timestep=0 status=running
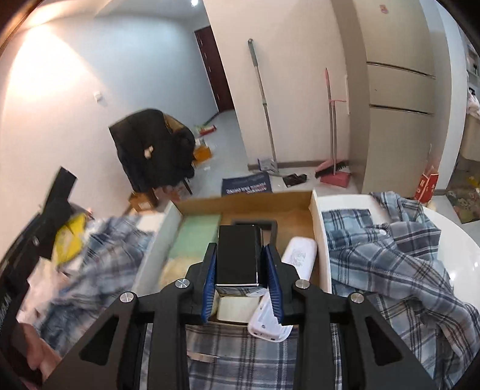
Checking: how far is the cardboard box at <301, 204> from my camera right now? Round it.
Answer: 27 cm
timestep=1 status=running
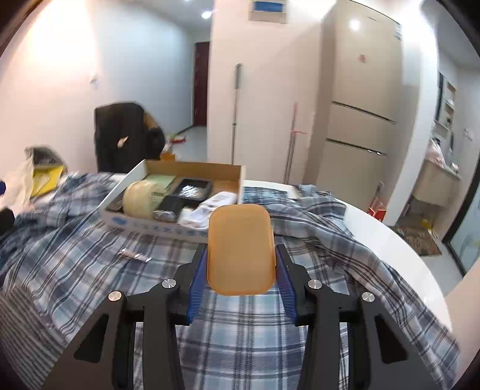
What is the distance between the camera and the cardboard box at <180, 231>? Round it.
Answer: 25 cm
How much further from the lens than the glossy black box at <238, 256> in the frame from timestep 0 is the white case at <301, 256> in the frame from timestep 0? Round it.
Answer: 10 cm
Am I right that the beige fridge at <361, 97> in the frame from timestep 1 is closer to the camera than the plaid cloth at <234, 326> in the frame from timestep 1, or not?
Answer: No
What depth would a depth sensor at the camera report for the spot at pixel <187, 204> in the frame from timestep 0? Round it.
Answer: 31 cm
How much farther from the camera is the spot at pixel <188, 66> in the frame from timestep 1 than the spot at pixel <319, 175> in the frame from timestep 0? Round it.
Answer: 187 cm
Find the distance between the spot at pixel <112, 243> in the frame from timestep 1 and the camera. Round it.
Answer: 24 cm
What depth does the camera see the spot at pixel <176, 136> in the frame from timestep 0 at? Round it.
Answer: 127 cm
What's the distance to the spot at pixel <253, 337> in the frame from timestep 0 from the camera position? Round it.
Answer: 17 cm
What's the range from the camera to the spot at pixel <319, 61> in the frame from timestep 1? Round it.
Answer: 115 cm
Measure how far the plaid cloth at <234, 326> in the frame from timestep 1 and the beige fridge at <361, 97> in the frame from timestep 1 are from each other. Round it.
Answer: 127 cm
